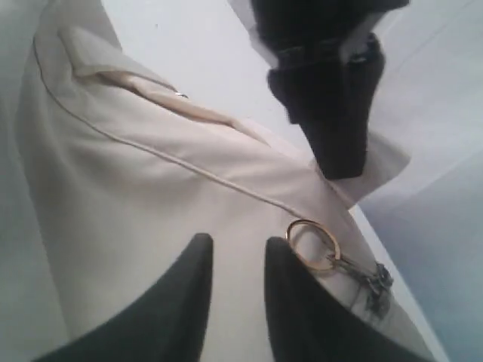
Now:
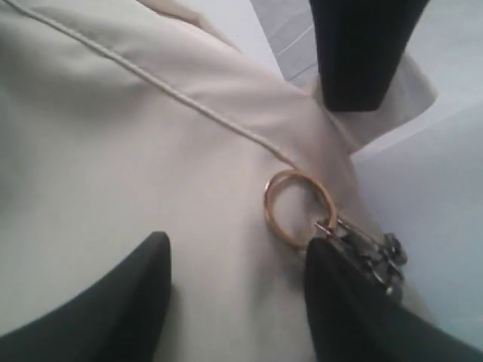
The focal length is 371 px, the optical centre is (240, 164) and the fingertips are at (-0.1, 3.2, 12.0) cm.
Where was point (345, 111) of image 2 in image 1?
[339, 179]
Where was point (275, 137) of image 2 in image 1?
[289, 201]
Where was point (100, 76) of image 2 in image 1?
[168, 175]
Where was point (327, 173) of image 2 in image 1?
[330, 223]
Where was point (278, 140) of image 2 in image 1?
[291, 203]
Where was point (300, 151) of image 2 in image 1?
[309, 210]
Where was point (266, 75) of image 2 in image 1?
[282, 158]
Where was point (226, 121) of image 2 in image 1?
[254, 194]
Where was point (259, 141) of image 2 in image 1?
[278, 205]
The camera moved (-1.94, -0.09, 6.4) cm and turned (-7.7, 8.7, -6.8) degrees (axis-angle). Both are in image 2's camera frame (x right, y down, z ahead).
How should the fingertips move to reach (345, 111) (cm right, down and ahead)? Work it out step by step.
In image 1: (339, 179)
Lens distortion: small
Corrected for the turn = (339, 179) rotated by (7.7, -8.7, 6.8) degrees = (281, 137)
Disparity in x = 281 - 345 = -64 px
Pixels from centre = 281 - 240 = 41 px
Depth = (focal length * move right - pixels from centre * move ahead) / disparity = (371 * (-1.94) - 41 * 6.4) / (-64) = (-719.74 - 262.4) / (-64) = -982.14 / (-64) = 15.3 cm
Right of the camera = (x - centre x) * depth / focal length = (345 - 240) * 15.3 / 371 = 4.3 cm
Down from the camera = (y - centre y) * depth / focal length = (111 - 164) * 15.3 / 371 = -2.2 cm
From the fingertips = (right, down, depth) - fingertips = (4.3, -2.2, 15.3) - (-0.1, 3.2, 12.0) = (4.4, -5.4, 3.3) cm
Between the fingers? no
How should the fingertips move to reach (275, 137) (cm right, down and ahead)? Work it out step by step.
In image 1: (289, 201)
Lens distortion: small
Corrected for the turn = (289, 201) rotated by (7.7, -8.7, 6.8) degrees = (231, 153)
Disparity in x = 231 - 275 = -44 px
Pixels from centre = 231 - 240 = -9 px
Depth = (focal length * move right - pixels from centre * move ahead) / disparity = (371 * (-1.94) - (-9) * 6.4) / (-44) = (-719.74 - (-57.6)) / (-44) = -662.14 / (-44) = 15.0 cm
Right of the camera = (x - centre x) * depth / focal length = (275 - 240) * 15.0 / 371 = 1.4 cm
Down from the camera = (y - centre y) * depth / focal length = (137 - 164) * 15.0 / 371 = -1.1 cm
From the fingertips = (right, down, depth) - fingertips = (1.4, -1.1, 15.0) - (-0.1, 3.2, 12.0) = (1.5, -4.3, 3.0) cm
Between the fingers? no
